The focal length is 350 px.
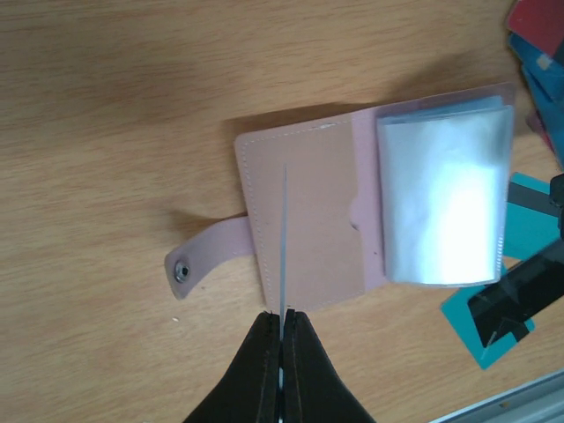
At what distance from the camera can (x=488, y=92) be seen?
19.1cm

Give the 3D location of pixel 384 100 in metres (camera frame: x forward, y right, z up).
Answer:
(0.177, 0.054, 0.056)

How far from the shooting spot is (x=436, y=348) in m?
0.245

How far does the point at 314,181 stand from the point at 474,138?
0.252ft

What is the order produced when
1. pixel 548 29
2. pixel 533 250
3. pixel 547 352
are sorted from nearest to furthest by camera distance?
pixel 548 29 < pixel 533 250 < pixel 547 352

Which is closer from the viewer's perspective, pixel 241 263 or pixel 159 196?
pixel 159 196

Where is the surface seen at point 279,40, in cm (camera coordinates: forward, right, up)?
(15.6, 0.0, 7.6)

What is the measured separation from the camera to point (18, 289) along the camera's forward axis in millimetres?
161

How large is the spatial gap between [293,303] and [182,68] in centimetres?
13.2

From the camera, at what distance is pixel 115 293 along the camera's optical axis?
0.173 meters

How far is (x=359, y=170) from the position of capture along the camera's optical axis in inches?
7.04

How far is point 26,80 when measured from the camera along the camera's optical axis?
13.7 centimetres

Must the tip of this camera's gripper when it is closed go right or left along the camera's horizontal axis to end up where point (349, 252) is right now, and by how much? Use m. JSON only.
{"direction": "right", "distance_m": 0.038}

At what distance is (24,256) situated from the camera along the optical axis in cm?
15.7

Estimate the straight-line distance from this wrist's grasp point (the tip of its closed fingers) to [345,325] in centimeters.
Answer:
13.4

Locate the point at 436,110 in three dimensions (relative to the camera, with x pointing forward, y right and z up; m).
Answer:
(0.178, 0.082, 0.051)

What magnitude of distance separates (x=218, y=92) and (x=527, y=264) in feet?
0.779

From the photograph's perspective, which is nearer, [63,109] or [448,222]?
[63,109]

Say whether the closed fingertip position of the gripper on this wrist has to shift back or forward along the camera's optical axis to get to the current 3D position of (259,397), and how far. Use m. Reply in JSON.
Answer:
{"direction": "back", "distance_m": 0.040}

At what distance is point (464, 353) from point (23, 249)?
0.942 feet

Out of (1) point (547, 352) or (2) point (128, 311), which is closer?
(2) point (128, 311)

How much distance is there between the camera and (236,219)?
17.4 centimetres

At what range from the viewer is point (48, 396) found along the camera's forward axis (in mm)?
181

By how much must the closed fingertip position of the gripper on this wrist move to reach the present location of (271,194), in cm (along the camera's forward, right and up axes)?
(7.4, -0.4, 4.1)

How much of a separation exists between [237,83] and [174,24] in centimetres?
3.5

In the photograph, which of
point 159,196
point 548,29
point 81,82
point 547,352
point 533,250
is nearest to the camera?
point 81,82

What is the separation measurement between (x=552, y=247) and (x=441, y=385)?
0.424 ft
